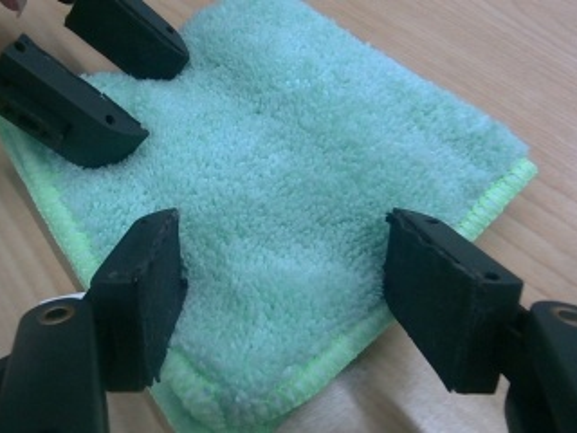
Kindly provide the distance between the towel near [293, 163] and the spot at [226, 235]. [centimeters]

2.7 centimeters

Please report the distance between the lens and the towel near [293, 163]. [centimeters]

10.5 centimeters

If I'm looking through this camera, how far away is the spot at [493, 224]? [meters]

0.132 meters

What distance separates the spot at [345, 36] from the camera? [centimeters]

13.4 centimeters

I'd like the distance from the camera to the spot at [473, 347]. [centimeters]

6.9 centimeters

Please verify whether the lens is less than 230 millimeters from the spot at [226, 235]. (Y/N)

Y

